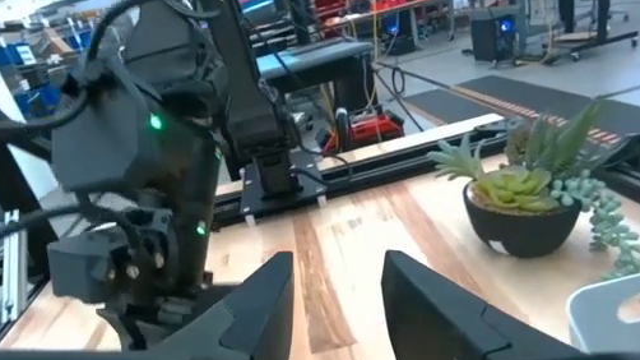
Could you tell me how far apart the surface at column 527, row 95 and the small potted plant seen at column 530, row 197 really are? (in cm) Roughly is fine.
344 cm.
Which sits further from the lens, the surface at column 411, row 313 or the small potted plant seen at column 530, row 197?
The small potted plant seen at column 530, row 197.
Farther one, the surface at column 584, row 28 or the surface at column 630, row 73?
The surface at column 584, row 28.
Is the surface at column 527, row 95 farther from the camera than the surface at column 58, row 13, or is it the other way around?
The surface at column 58, row 13.
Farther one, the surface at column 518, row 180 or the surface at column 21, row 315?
The surface at column 21, row 315.
